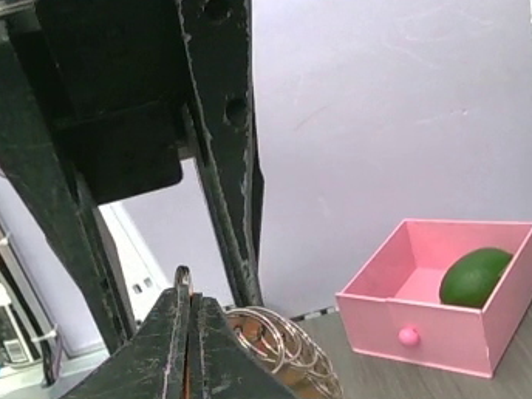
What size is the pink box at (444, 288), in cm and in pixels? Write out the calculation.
Physical size ~ 17.1 cm
Edges: (359, 272), (529, 304)
Apparent size = sqrt((529 - 359)**2 + (304 - 272)**2) = 173 px
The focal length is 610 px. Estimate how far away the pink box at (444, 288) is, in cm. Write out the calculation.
Distance = focal length * physical size / apparent size = 610 * 17.1 / 173 = 60.3 cm
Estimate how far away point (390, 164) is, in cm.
74.0
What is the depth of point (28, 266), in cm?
81.0
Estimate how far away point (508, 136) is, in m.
0.711
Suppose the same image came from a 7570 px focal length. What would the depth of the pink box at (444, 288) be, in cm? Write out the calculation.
Distance = focal length * physical size / apparent size = 7570 * 17.1 / 173 = 748.2 cm
